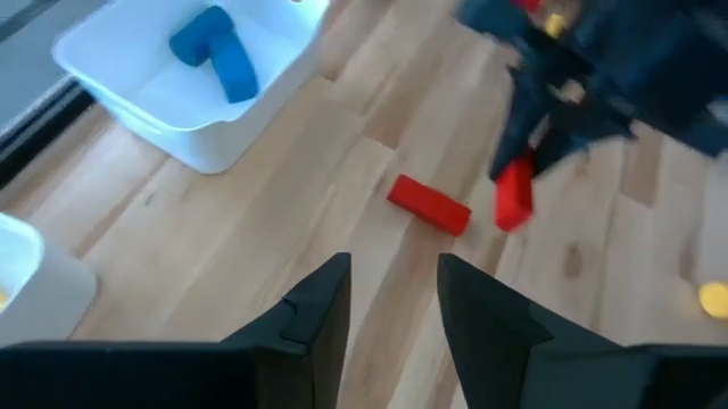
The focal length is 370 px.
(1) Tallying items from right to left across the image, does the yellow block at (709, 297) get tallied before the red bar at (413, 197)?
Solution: yes
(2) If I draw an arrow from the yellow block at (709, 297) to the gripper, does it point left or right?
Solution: left
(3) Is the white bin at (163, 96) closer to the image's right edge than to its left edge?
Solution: no
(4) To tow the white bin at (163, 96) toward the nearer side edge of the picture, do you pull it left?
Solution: yes
